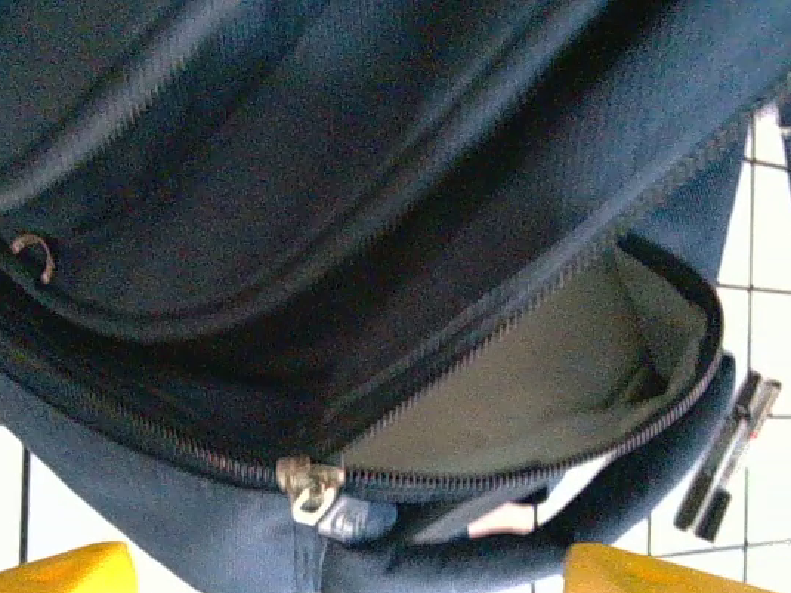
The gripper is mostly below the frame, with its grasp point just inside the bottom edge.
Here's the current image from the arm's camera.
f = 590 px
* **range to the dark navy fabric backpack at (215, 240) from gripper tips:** 58 millimeters.
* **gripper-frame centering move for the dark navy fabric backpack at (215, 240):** Left: 22 millimeters, then up: 46 millimeters.
